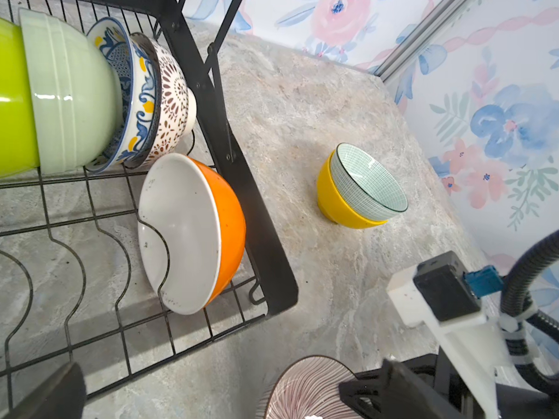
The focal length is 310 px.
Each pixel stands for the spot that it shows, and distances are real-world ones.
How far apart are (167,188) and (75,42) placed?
0.381ft

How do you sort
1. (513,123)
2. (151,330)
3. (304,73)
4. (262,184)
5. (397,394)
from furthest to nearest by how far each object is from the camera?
(513,123) → (304,73) → (262,184) → (151,330) → (397,394)

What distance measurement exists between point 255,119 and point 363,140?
9.26 inches

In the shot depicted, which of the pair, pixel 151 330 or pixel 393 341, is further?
pixel 393 341

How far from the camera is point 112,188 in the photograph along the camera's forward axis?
276mm

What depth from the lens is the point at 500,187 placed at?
666mm

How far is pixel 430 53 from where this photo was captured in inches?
29.17

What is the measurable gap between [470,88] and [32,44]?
0.761m

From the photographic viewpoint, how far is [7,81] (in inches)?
6.32

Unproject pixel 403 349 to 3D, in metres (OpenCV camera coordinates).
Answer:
(0.146, 0.159, 0.410)

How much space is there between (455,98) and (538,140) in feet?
0.542

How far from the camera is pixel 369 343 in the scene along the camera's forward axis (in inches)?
15.02

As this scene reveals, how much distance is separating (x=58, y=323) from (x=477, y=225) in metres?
0.739

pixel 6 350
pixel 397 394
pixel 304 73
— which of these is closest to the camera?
pixel 397 394

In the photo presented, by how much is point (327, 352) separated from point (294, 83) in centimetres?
40.6

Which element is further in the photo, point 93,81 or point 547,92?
point 547,92

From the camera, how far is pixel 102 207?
263mm

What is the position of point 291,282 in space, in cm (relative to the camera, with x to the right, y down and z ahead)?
(0.8, 5.8, 27.4)

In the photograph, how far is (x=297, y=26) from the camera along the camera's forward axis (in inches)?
23.67

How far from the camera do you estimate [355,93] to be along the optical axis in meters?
0.659

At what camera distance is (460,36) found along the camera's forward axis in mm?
699

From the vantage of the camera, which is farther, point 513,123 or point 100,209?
point 513,123

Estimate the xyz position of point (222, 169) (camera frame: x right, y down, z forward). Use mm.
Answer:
(-63, -41, 329)
